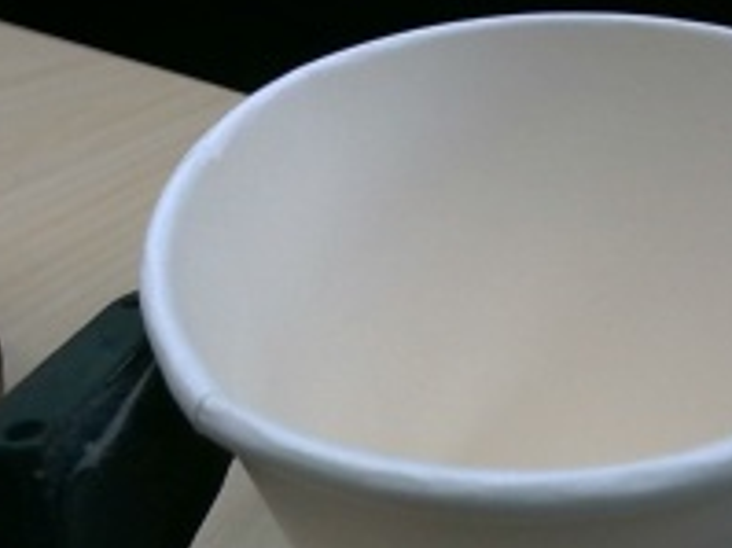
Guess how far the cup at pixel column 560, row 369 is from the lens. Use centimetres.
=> 12.4 cm
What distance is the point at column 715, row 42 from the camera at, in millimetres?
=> 91 mm
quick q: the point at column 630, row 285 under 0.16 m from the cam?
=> Yes
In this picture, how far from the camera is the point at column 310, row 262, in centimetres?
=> 10.3 cm
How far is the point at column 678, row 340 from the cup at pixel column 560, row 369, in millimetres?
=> 22 mm
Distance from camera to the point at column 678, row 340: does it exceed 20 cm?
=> No
